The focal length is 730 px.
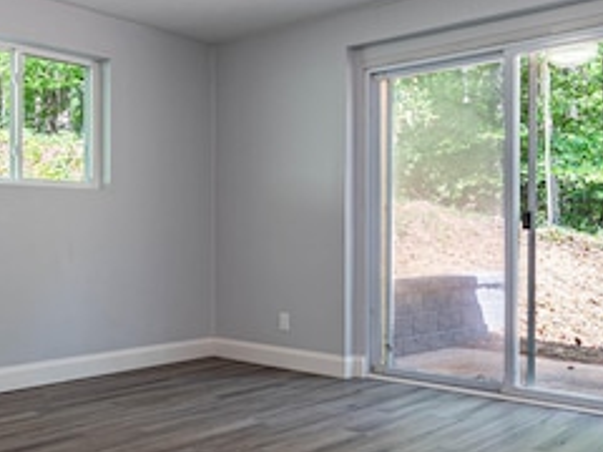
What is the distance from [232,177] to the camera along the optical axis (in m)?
5.96

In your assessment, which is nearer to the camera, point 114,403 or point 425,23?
point 114,403

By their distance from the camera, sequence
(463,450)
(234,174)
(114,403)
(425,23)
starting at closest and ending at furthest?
(463,450) < (114,403) < (425,23) < (234,174)

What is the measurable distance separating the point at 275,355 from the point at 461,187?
189 centimetres

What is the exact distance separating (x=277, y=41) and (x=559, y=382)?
3.13 m

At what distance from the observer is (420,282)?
17.1 ft

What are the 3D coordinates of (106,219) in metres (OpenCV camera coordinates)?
(-1.44, -0.04, 5.16)

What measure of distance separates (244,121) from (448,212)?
182 centimetres

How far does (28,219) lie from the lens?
15.2 feet

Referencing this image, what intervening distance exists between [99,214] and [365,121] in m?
2.04

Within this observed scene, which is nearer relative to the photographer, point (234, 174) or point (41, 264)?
point (41, 264)

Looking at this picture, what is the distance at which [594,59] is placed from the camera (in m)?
4.48

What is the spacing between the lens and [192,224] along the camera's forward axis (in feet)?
19.3

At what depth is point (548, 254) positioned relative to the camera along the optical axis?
181 inches

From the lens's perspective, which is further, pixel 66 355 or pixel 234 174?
pixel 234 174

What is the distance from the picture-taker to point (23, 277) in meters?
4.59

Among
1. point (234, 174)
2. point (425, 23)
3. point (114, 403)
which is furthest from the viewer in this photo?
point (234, 174)

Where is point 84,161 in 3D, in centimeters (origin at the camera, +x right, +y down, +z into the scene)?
(-160, -47, 513)

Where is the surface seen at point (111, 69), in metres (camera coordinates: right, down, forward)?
(-1.42, -1.15, 5.22)

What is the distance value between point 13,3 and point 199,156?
6.41ft

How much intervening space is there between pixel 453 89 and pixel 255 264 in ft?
6.54

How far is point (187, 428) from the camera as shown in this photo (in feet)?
12.2

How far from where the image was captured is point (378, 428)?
3.88 metres
